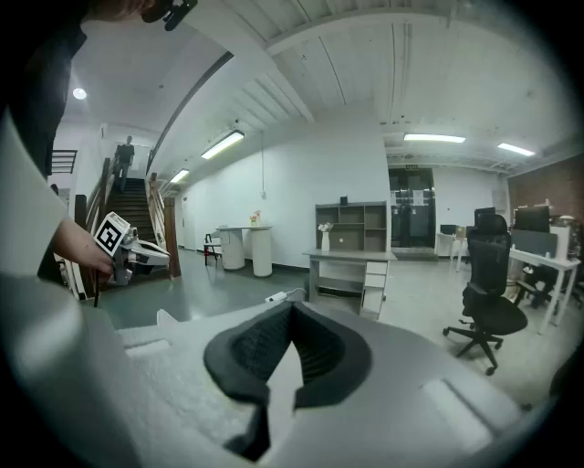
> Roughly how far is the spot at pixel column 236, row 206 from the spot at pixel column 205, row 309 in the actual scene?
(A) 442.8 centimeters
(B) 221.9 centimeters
B
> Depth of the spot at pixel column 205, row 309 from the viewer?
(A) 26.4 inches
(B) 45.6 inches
B
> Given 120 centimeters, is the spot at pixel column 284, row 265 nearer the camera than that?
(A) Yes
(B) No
B
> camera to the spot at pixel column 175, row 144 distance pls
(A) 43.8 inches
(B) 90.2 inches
B
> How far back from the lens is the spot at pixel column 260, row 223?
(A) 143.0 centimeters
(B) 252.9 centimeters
B
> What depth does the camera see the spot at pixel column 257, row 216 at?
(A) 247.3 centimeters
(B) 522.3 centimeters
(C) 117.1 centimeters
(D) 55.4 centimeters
A
